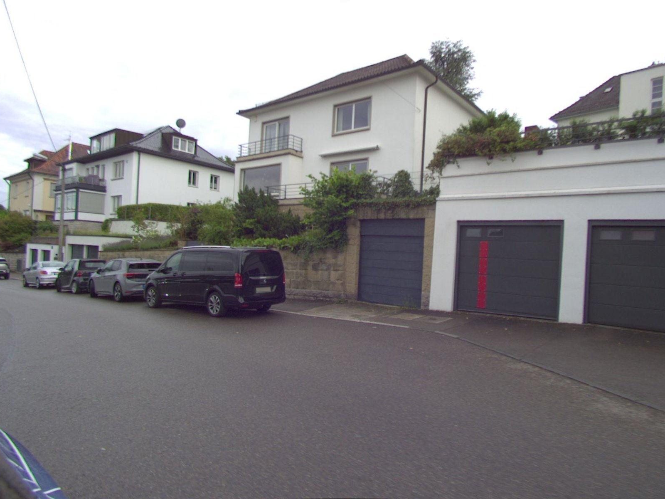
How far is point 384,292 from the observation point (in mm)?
13367

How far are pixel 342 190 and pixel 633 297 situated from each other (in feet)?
28.4

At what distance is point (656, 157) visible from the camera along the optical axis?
8730 mm

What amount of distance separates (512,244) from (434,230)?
2234 mm

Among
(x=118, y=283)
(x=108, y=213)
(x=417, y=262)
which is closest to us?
(x=417, y=262)

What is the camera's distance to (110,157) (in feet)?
133

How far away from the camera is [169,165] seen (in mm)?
40568

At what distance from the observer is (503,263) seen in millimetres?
10787

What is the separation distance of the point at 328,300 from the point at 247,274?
4.16 meters

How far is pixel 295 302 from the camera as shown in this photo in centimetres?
1481

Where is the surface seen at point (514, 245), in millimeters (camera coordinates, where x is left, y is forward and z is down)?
(-4744, 10635, -92)

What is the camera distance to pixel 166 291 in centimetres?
1245

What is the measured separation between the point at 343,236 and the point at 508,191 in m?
5.55

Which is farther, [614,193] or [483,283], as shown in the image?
[483,283]

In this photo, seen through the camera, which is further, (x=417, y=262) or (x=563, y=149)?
(x=417, y=262)

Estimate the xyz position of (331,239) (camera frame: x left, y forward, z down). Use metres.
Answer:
(0.02, 14.63, -0.33)

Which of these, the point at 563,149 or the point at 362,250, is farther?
the point at 362,250

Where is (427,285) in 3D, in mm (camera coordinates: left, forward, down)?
(-2791, 12120, 1030)

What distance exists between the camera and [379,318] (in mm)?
10984

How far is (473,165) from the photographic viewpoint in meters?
11.5

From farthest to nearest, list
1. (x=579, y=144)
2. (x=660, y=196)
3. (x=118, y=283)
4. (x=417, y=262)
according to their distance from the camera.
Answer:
(x=118, y=283) → (x=417, y=262) → (x=579, y=144) → (x=660, y=196)

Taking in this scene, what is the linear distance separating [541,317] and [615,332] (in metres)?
1.71

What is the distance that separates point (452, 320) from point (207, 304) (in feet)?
21.4
